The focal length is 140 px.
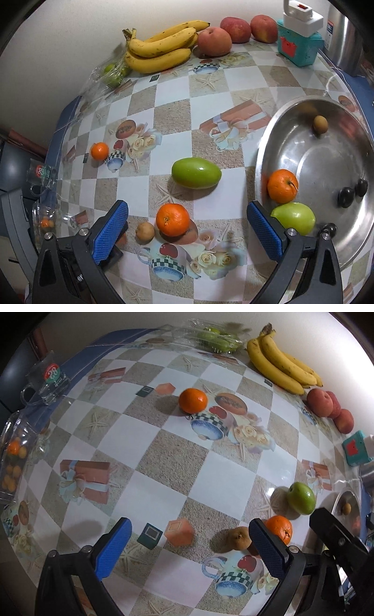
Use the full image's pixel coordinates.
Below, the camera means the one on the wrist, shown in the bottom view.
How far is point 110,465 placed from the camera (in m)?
0.152

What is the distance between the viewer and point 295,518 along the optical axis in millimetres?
154

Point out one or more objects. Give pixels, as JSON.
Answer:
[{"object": "glass container", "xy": [14, 462]}, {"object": "glass mug", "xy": [47, 379]}]

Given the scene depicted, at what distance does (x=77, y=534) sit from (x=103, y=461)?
0.098 metres

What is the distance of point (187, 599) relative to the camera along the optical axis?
0.391 ft

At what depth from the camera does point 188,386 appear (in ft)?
0.631

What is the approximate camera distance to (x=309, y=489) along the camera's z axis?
133 millimetres

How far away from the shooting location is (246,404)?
19.2cm

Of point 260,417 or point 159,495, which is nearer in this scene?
point 159,495

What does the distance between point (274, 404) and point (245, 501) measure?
0.182 m

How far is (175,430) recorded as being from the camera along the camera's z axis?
0.171 meters

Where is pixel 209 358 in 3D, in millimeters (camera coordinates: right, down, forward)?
(42, -242, 218)

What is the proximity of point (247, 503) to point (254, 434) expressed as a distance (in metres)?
0.095

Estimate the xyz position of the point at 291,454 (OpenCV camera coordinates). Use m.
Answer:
(0.156, -0.034, 0.178)

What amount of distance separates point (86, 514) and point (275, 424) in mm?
294

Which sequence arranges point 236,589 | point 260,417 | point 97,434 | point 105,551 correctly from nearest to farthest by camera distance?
point 105,551, point 236,589, point 97,434, point 260,417

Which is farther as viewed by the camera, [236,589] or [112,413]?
[112,413]

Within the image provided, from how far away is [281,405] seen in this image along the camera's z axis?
0.658 ft
